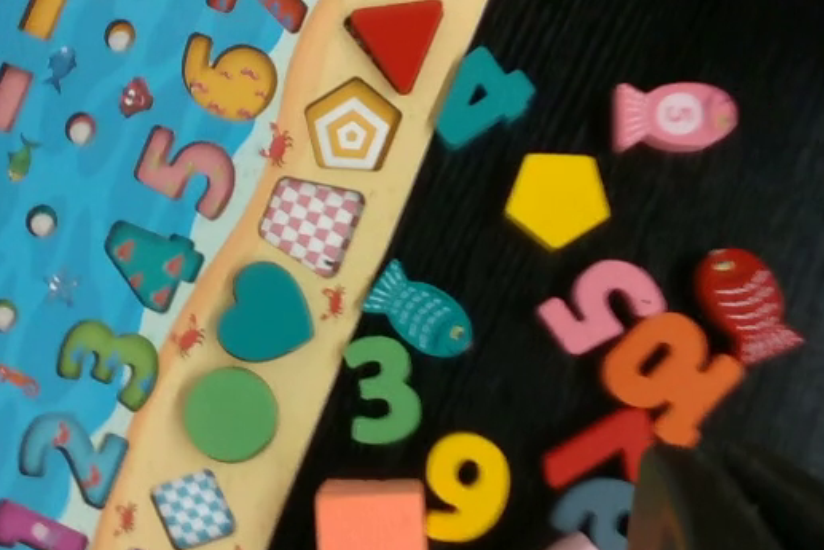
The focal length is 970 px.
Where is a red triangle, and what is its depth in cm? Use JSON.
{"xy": [392, 34], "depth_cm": 35.5}
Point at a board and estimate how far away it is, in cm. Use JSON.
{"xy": [32, 356], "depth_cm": 37.0}
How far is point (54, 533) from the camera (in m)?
0.365
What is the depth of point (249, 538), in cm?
35.5
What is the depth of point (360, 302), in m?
0.354
